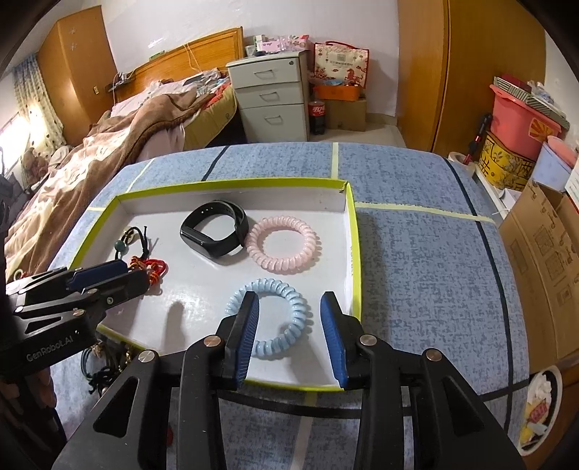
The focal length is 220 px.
1. What depth would a depth sensor at the camera report for point <239, 291>?
The camera is 0.152 m from point <239, 291>.
2. What distance separates point <144, 83> from point <262, 311>?
Approximately 2.228 m.
3. What's the camera's distance to point <161, 191>?
0.207 m or so.
